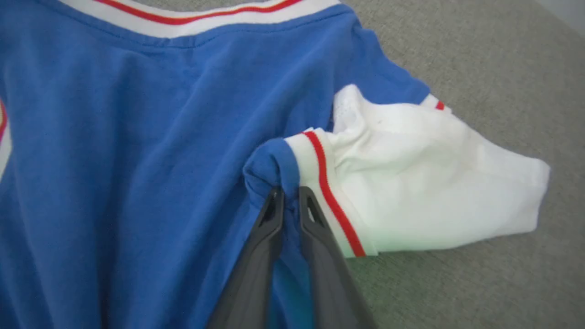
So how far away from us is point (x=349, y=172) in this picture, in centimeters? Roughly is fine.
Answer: Depth: 11 centimeters.
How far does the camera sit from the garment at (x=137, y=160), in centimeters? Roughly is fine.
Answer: It's 11 centimeters away.
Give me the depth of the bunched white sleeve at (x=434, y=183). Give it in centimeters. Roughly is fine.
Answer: 11 centimeters from the camera.
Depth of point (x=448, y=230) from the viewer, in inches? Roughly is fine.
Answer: 4 inches.
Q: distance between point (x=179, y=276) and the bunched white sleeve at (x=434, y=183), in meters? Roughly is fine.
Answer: Close to 0.13 meters.
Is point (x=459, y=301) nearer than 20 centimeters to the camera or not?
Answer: Yep
